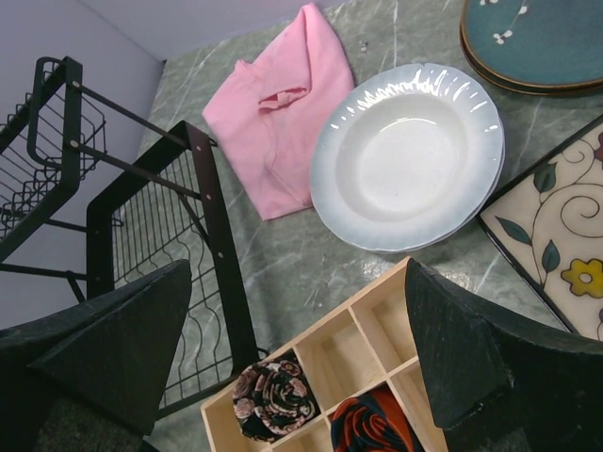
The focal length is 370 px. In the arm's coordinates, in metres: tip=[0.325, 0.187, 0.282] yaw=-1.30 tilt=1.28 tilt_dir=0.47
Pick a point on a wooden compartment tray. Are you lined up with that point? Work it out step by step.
Wooden compartment tray: pixel (365, 363)
Where the gripper would land if lowered vertically: (459, 320)
Error right in the image: about -0.101 m
Error up in the image: about -0.041 m
Image right, in the arm's axes = (cos(yaw), sin(yaw)) = (cos(-1.30), sin(-1.30)) = (0.267, -0.964)
Image up, in the arm's axes = (-sin(yaw), cos(yaw)) = (0.964, 0.267)
Move = error right * image right + error up * image up = -0.101 * (0.267, -0.964) + (-0.041) * (0.964, 0.267) = (-0.066, 0.086) m
Goal = tip + move = (0.325, 0.187) + (-0.066, 0.086) = (0.259, 0.273) m
Length of the move = sqrt((-0.066)^2 + 0.086^2) = 0.108 m
Lined up (within 0.02 m)? 0.108 >= 0.02, so no
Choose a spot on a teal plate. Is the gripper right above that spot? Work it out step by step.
Teal plate: pixel (541, 46)
Where the gripper would land if lowered vertically: (459, 320)
Error right in the image: about 0.119 m
Error up in the image: about 0.264 m
Image right, in the arm's axes = (cos(yaw), sin(yaw)) = (cos(-1.30), sin(-1.30)) = (0.267, -0.964)
Image up, in the arm's axes = (-sin(yaw), cos(yaw)) = (0.964, 0.267)
Move = error right * image right + error up * image up = 0.119 * (0.267, -0.964) + 0.264 * (0.964, 0.267) = (0.286, -0.044) m
Goal = tip + move = (0.325, 0.187) + (0.286, -0.044) = (0.611, 0.143) m
Length of the move = sqrt(0.286^2 + (-0.044)^2) = 0.289 m
Lined up (within 0.02 m)? 0.289 >= 0.02, so no
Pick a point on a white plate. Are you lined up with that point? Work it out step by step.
White plate: pixel (407, 159)
Where the gripper would land if lowered vertically: (459, 320)
Error right in the image: about -0.028 m
Error up in the image: about 0.174 m
Image right, in the arm's axes = (cos(yaw), sin(yaw)) = (cos(-1.30), sin(-1.30)) = (0.267, -0.964)
Image up, in the arm's axes = (-sin(yaw), cos(yaw)) = (0.964, 0.267)
Move = error right * image right + error up * image up = -0.028 * (0.267, -0.964) + 0.174 * (0.964, 0.267) = (0.160, 0.073) m
Goal = tip + move = (0.325, 0.187) + (0.160, 0.073) = (0.485, 0.260) m
Length of the move = sqrt(0.160^2 + 0.073^2) = 0.176 m
Lined up (within 0.02 m)? 0.176 >= 0.02, so no
